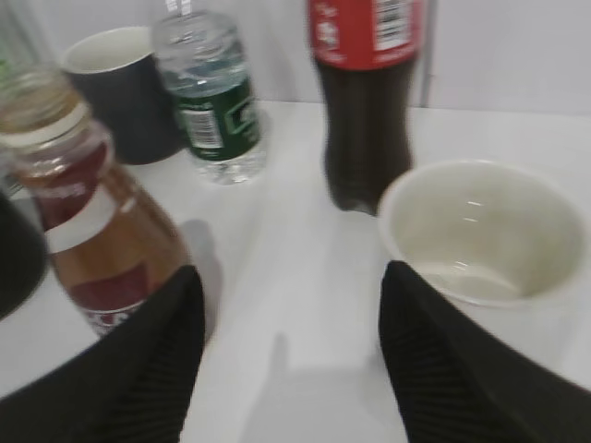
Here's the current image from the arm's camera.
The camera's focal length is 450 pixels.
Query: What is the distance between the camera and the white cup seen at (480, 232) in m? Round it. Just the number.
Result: 0.23
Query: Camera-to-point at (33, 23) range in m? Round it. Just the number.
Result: 0.44
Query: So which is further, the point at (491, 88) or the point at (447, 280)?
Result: point at (491, 88)
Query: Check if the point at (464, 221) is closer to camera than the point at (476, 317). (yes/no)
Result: no
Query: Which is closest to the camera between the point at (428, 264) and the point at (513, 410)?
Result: point at (513, 410)
